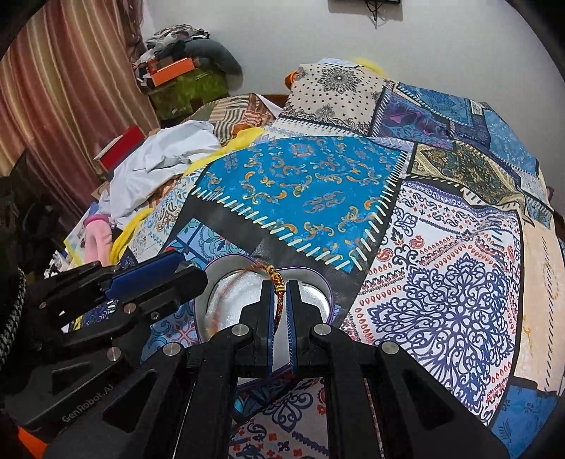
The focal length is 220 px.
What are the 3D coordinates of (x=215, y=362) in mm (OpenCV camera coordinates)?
(-20, 42, 61)

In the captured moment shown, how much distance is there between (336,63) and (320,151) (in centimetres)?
41.7

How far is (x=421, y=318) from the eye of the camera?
118 mm

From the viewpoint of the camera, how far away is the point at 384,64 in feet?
2.800

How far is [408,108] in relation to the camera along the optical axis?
1.299 feet

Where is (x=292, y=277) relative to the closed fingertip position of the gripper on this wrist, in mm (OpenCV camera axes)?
(12, -3, 33)

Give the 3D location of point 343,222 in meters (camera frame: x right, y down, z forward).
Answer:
(0.066, -0.011, 0.205)

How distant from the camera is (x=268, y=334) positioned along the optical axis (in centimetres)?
8.0

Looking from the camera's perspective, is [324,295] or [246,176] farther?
[246,176]

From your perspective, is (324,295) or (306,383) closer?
(306,383)

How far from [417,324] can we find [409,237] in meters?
0.096

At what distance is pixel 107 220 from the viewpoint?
0.524 meters

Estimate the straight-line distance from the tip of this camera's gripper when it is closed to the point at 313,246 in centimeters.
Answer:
8.2

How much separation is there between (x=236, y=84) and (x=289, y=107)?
1.300m

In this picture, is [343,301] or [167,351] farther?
[343,301]

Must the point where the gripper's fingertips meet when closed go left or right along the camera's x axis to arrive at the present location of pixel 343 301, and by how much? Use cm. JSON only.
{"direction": "right", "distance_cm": 5.4}

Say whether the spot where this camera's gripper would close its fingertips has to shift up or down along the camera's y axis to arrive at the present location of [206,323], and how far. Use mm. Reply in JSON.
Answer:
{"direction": "down", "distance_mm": 32}

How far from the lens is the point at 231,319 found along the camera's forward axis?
6.12 inches

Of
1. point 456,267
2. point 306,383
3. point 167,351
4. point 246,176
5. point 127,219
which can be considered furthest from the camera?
point 127,219

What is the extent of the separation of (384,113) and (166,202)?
1.616 feet

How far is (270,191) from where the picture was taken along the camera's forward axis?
23.2 cm

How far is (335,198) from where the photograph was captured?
8.69 inches

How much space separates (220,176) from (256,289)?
6.18 inches

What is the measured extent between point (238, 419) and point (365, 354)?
0.111 metres

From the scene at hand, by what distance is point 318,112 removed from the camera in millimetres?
435

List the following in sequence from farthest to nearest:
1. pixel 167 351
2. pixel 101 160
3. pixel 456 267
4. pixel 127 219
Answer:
pixel 101 160
pixel 127 219
pixel 456 267
pixel 167 351

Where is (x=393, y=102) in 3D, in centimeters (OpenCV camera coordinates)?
(28.5, -31.8, 40.1)
